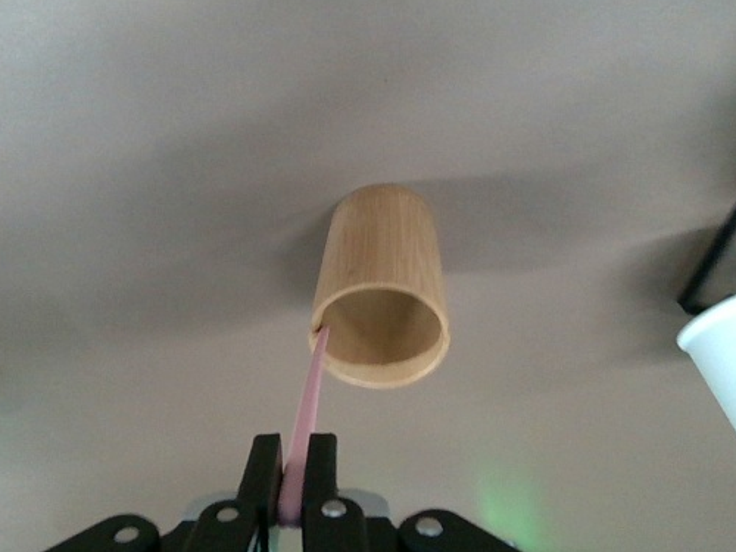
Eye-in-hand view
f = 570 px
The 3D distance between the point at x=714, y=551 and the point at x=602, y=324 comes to 35.7 cm.
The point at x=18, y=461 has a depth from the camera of 63.0 cm.
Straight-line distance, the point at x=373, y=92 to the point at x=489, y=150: 9.0 cm.
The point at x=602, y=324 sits 47.7 cm from the camera.
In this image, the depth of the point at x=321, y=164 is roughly 40.7 cm.
